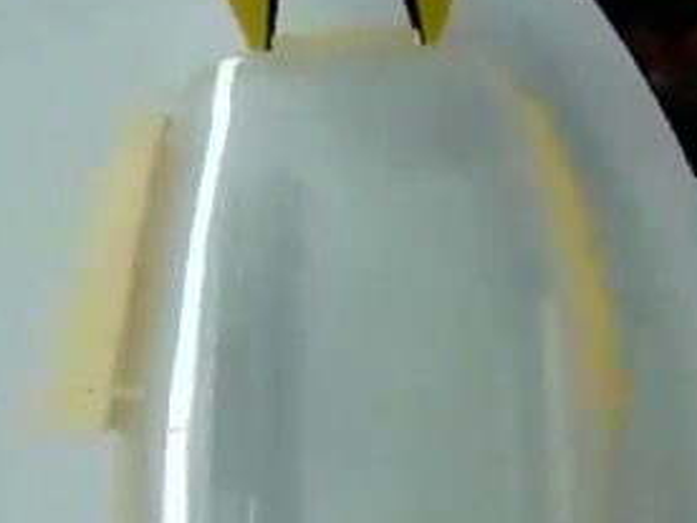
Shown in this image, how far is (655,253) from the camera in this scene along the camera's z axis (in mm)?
244

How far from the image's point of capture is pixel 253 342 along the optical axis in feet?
0.742

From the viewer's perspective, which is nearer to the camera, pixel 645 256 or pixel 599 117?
pixel 645 256

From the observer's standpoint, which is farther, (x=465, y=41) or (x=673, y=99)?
(x=673, y=99)

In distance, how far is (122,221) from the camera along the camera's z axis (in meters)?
0.265

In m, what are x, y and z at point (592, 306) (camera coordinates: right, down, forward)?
(0.113, 0.017, 0.229)

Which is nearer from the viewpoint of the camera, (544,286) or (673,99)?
(544,286)

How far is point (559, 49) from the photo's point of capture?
329 mm

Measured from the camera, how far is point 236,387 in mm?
216

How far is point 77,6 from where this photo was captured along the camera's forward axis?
15.80 inches

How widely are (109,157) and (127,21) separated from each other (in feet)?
0.525

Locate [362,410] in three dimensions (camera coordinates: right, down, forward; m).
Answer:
(0.006, 0.060, 0.209)

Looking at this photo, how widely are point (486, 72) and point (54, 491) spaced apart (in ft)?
1.081

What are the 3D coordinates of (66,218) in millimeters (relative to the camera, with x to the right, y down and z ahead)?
(-156, -30, 270)

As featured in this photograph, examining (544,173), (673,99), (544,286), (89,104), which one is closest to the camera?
(544,286)

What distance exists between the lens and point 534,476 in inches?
7.54

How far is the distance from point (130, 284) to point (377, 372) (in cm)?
12.7

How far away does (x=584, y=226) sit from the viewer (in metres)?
0.252

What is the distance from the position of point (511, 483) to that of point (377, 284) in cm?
10.4

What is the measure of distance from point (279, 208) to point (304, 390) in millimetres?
94

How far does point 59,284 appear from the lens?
24.8 cm

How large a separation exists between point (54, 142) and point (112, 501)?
0.759ft

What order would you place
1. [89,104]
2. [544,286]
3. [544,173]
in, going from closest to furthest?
[544,286], [544,173], [89,104]
